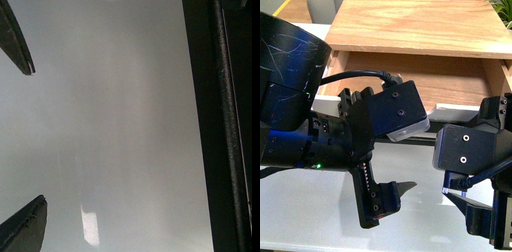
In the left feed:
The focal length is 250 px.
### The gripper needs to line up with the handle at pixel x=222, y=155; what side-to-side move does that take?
Right 0.024 m.

